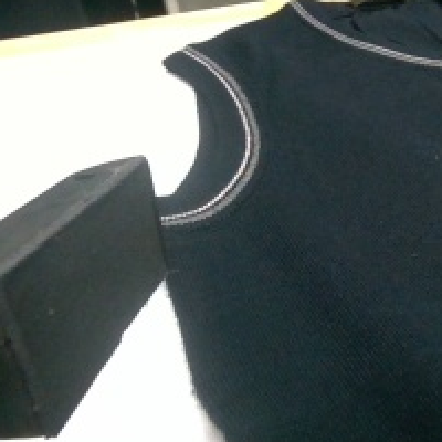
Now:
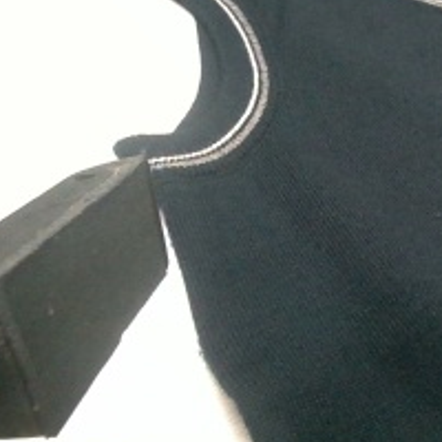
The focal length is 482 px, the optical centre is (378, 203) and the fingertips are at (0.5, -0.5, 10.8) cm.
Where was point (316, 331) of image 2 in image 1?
[299, 366]
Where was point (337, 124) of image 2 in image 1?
[321, 178]
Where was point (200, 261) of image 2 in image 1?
[194, 309]
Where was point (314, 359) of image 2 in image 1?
[297, 391]
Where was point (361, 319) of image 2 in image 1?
[340, 354]
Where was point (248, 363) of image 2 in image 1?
[235, 397]
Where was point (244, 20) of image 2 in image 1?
[238, 89]
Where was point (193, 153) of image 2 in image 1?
[189, 212]
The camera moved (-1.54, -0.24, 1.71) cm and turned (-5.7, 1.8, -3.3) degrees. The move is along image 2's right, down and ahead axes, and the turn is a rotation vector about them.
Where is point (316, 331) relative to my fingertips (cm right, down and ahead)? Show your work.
Match in image 1: (299, 366)
Lens distortion: small
With the camera's turn undone = (299, 366) rotated by (5.7, -1.8, 3.3) degrees = (278, 310)
Parallax in x = 278 − 316 = -38 px
Pixels from centre = 278 − 378 = -100 px
Depth = (focal length × move right − pixels from centre × move ahead) / parallax = (482 × (-1.54) − (-100) × 1.71) / (-38) = (-742.28 − (-171)) / (-38) = -571.28 / (-38) = 15.0 cm
Right of the camera = (x − centre x) × depth / focal length = (316 − 378) × 15.0 / 482 = -1.9 cm
Down from the camera = (y − centre y) × depth / focal length = (331 − 203) × 15.0 / 482 = 4.0 cm
Offset = (right, down, depth) − fingertips = (-1.9, 4.0, 15.0) − (0.5, -0.5, 10.8) = (-2.4, 4.5, 4.2) cm
Would the fingertips close on that exact spot? no
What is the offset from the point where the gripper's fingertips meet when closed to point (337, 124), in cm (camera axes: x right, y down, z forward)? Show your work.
Match in image 1: (321, 178)
Lens distortion: small
With the camera's turn undone = (321, 178) rotated by (5.7, -1.8, 3.3) degrees = (308, 126)
Parallax in x = 308 − 337 = -29 px
Pixels from centre = 308 − 378 = -70 px
Depth = (focal length × move right − pixels from centre × move ahead) / parallax = (482 × (-1.54) − (-70) × 1.71) / (-29) = (-742.28 − (-119.7)) / (-29) = -622.58 / (-29) = 21.5 cm
Right of the camera = (x − centre x) × depth / focal length = (337 − 378) × 21.5 / 482 = -1.8 cm
Down from the camera = (y − centre y) × depth / focal length = (124 − 203) × 21.5 / 482 = -3.5 cm
Offset = (right, down, depth) − fingertips = (-1.8, -3.5, 21.5) − (0.5, -0.5, 10.8) = (-2.3, -3.0, 10.7) cm
Would the fingertips close on that exact spot? no
